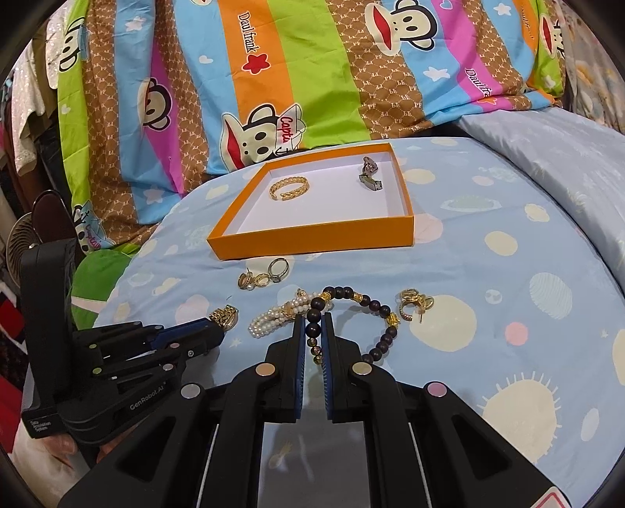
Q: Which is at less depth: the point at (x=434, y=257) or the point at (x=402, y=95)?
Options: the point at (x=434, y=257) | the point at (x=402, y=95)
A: the point at (x=434, y=257)
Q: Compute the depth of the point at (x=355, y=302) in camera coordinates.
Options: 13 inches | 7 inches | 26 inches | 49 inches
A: 7 inches
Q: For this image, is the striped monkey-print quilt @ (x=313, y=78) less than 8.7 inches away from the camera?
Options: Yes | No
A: No
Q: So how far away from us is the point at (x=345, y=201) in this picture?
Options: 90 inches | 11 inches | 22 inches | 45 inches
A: 11 inches
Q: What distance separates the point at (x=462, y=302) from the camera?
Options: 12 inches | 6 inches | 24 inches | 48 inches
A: 6 inches
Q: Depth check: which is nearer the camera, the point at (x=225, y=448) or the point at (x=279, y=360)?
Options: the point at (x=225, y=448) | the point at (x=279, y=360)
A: the point at (x=225, y=448)
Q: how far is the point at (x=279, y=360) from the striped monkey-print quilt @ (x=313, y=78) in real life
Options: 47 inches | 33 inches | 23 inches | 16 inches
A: 23 inches
